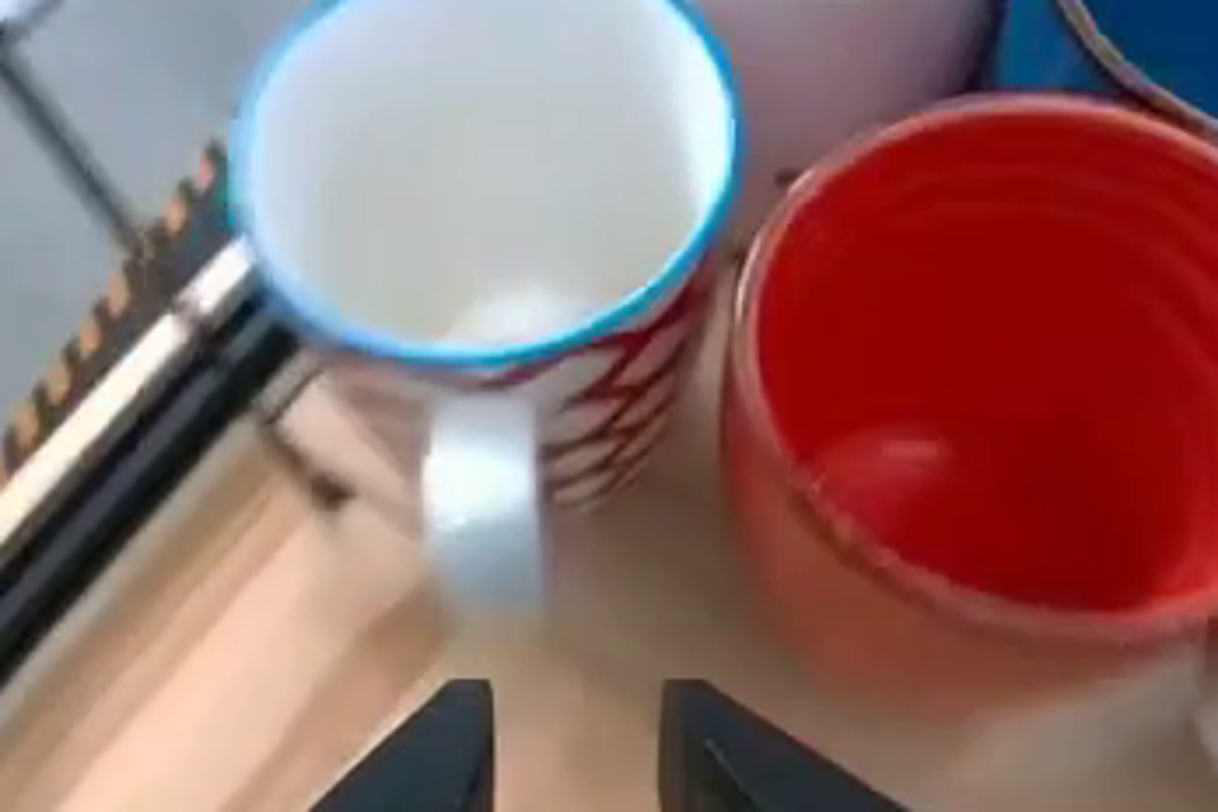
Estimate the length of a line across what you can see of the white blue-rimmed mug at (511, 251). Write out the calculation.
True span ≈ 7.5 cm
Edge pixels: (326, 359), (738, 120)
Span in the image = √((738 - 326)² + (359 - 120)²) = 476 px
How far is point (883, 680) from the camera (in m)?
0.19
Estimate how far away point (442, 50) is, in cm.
20.2
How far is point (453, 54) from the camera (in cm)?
20.3
